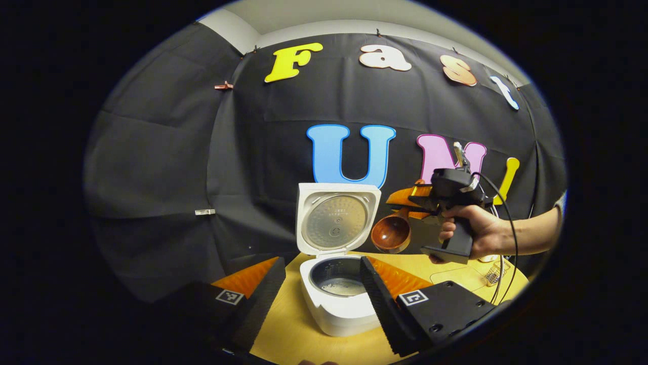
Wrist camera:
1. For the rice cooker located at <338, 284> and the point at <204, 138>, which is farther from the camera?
The point at <204, 138>
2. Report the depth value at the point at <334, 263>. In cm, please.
47.0 centimetres
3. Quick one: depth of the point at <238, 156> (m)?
0.693 metres
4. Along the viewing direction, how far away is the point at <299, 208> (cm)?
38.6 centimetres
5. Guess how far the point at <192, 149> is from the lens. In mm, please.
528 millimetres
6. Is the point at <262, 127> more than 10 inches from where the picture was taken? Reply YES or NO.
YES
